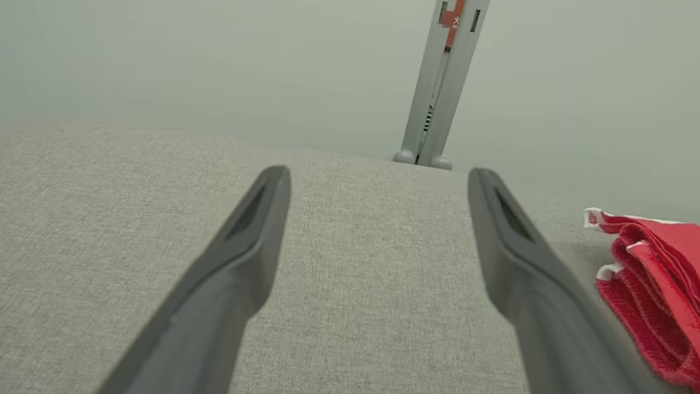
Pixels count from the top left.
**Question:** what depth is the surface at <580, 361> at
A rough figure will do.
**Answer:** about 64 millimeters

**Question:** Check whether the distance from the camera to the surface at <491, 152> is below 500 millimeters.
**Answer:** no

**Question:** Work out how far the surface at <426, 113> is from the camera's viewpoint. A rough figure will do.
**Answer:** about 754 millimeters

**Question:** Tell me how far into the scene the surface at <420, 182> sits, measured from the camera. A rough figure will do.
**Answer:** about 440 millimeters

**Question:** Find the depth of the surface at <123, 241>. A rough figure will do.
**Answer:** about 294 millimeters

**Question:** How far into the scene is the surface at <397, 232>, counting from the camera? A rough figure will do.
**Answer:** about 346 millimeters

**Question:** Say the depth of the surface at <502, 139>. A rough figure will do.
**Answer:** about 776 millimeters

